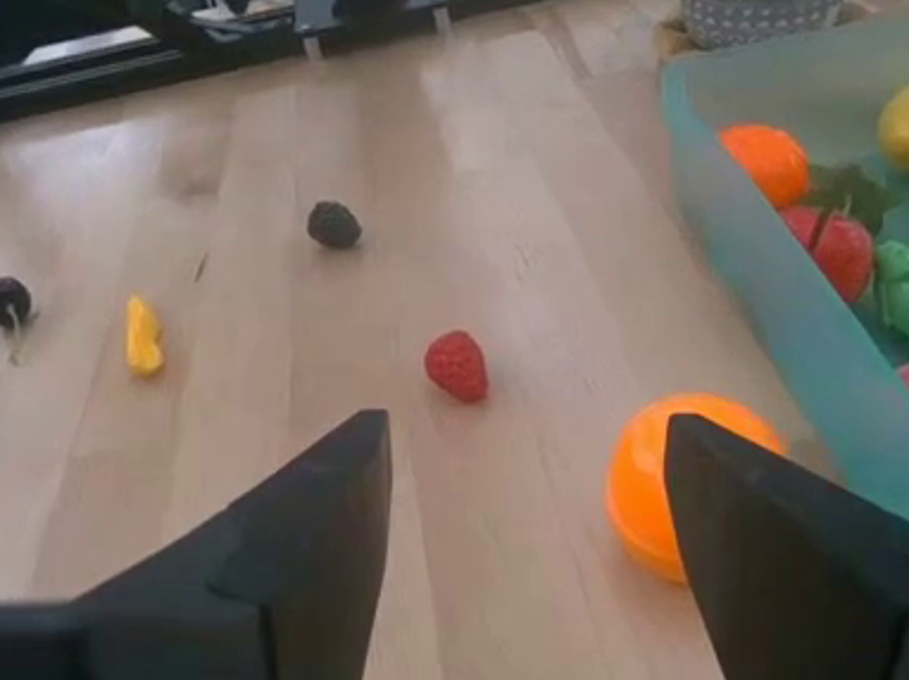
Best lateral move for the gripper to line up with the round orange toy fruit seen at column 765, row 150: right.
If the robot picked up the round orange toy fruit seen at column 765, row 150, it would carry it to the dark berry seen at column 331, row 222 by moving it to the left in the frame.
